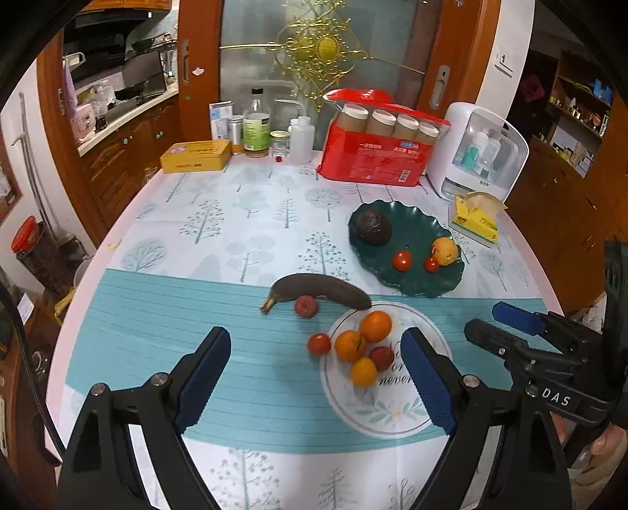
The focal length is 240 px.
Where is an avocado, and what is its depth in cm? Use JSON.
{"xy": [373, 227], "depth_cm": 39.3}
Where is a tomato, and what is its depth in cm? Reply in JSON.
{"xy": [319, 344], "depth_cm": 28.2}
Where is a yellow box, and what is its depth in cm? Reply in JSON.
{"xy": [188, 156], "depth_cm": 50.7}
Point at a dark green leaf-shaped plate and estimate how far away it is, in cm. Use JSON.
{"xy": [415, 231], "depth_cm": 47.1}
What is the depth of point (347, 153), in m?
0.492
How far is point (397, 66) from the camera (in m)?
0.494
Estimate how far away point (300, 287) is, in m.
0.325
